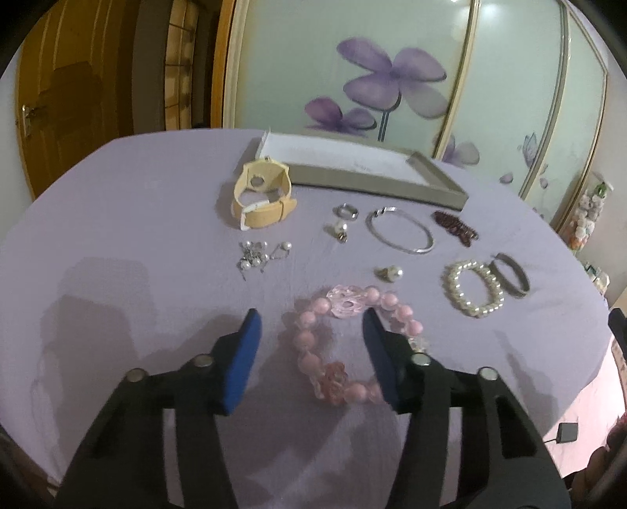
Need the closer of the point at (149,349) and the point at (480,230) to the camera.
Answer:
point at (149,349)
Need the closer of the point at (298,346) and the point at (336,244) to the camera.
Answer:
point at (298,346)
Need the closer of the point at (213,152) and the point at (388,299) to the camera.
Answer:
point at (388,299)
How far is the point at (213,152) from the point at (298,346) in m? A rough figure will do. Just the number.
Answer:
0.33
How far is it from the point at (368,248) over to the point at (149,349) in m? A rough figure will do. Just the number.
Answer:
0.18
